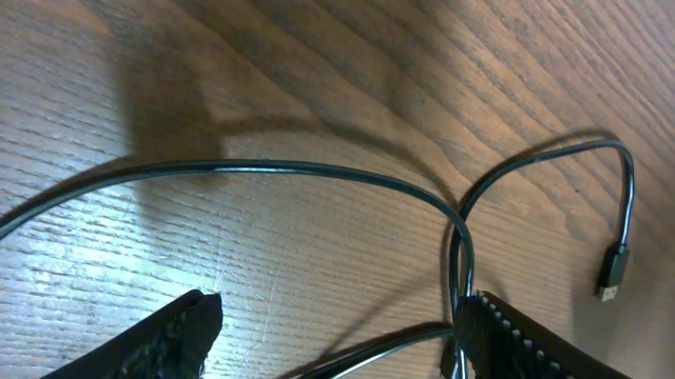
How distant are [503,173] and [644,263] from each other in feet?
0.60

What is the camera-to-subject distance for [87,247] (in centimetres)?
11.5

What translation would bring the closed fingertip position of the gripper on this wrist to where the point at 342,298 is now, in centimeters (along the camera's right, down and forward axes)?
(0.2, 1.7, 6.5)

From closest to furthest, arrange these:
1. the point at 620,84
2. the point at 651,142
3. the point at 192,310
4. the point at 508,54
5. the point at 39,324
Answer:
the point at 192,310, the point at 39,324, the point at 508,54, the point at 620,84, the point at 651,142

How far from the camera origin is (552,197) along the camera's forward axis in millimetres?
197

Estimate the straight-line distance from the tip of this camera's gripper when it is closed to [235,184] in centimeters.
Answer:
6.1

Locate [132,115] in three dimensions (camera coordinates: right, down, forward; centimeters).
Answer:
(-6.7, -2.4, 10.9)

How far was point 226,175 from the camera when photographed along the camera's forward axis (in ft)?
0.41

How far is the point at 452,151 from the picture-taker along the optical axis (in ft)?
0.53

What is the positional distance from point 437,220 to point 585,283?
14.9 centimetres

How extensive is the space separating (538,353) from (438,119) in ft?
0.36

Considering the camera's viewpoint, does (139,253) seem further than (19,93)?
Yes

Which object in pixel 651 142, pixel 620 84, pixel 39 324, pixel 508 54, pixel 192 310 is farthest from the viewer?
pixel 651 142

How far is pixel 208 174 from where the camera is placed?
123 millimetres

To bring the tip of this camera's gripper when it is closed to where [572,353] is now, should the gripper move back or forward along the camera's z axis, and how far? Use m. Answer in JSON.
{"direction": "back", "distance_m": 0.034}

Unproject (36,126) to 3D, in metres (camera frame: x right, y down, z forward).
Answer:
(-0.090, -0.019, 0.101)

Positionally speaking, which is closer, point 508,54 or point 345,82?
point 345,82

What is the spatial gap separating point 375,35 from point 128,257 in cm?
12.3

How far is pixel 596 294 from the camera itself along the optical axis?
245 mm

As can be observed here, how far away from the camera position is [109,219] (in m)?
0.12

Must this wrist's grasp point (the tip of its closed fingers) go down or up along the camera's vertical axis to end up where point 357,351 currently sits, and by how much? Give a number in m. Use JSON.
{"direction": "down", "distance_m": 0.049}

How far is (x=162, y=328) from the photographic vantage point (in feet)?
0.24

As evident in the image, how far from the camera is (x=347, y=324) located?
0.17 metres

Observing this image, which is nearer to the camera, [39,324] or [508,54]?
[39,324]

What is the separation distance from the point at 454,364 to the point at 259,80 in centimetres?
19.4

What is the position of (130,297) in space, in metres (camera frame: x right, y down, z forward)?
(-0.077, 0.040, 0.125)

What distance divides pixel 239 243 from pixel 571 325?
0.806 ft
